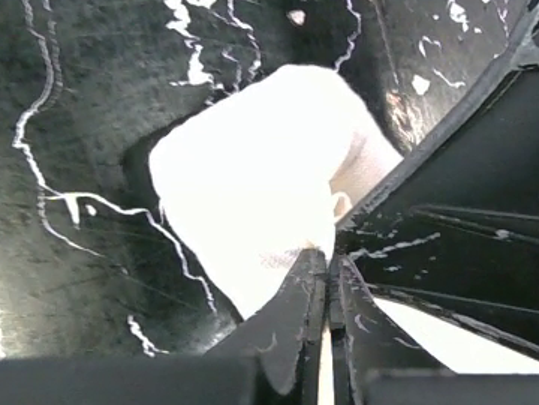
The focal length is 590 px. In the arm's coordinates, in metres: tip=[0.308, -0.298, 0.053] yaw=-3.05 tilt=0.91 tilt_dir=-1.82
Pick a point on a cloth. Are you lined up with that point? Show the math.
Cloth: at (256, 176)
Spot straight below the gripper: (281, 252)
Gap right in the picture: about -0.018 m
Gap up in the picture: about 0.025 m
Picture right, in the arm's axes = (cos(yaw), sin(yaw)) = (cos(-3.05), sin(-3.05)) = (-0.996, -0.091)
Picture up, in the arm's axes = (-sin(yaw), cos(yaw)) = (0.091, -0.996)
Move = gap right * picture right + gap up * picture up = -0.018 * (-0.996, -0.091) + 0.025 * (0.091, -0.996) = (0.020, -0.023) m
New position = tip + move = (0.308, -0.298) + (0.020, -0.023) = (0.328, -0.321) m
Length of the move = sqrt(0.020^2 + (-0.023)^2) = 0.030 m
Lined up (within 0.02 m)? 0.030 >= 0.02, so no
